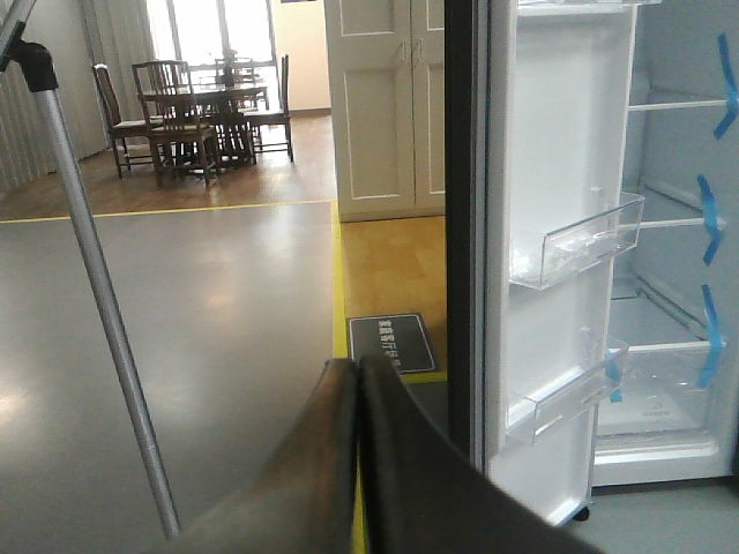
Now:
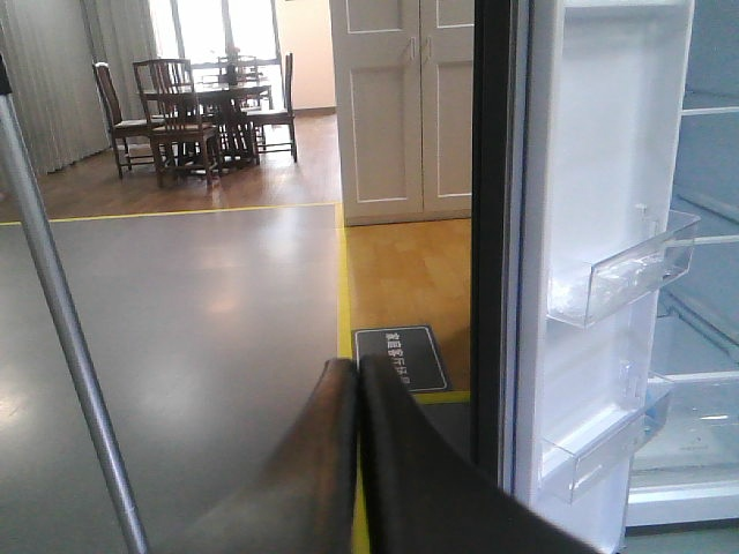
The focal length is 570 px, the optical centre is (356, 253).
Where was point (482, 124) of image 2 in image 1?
[451, 116]
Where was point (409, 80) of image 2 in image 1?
[401, 80]
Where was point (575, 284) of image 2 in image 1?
[533, 253]
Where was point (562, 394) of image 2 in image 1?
[527, 354]
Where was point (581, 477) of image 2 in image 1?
[544, 424]
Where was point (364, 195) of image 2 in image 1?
[358, 192]
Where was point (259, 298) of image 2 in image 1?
[257, 289]
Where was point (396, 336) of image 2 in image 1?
[388, 323]
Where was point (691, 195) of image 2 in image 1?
[653, 184]
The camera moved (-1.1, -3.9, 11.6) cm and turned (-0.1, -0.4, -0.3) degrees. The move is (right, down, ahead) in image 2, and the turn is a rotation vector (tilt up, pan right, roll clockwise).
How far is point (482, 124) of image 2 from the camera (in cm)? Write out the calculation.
Same point in image 1: (451, 116)
Lens distortion: small
With the camera's turn undone = (451, 116) rotated by (0.1, 0.4, 0.3) degrees = (456, 115)
Parallax in x = 456 - 482 = -26 px
Pixels from centre = 456 - 356 = 100 px
Depth = (focal length * move right - pixels from centre * move ahead) / parallax = (570 * (-1.1) - 100 * 11.6) / (-26) = (-627 - 1160) / (-26) = -1787 / (-26) = 68.7 cm
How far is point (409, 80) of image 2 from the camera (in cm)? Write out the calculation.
Same point in image 1: (401, 80)
Lens distortion: small
With the camera's turn undone = (401, 80) rotated by (0.1, 0.4, 0.3) degrees = (406, 79)
Parallax in x = 406 - 409 = -3 px, too small to triangulate
Depth ~ 336.5 cm
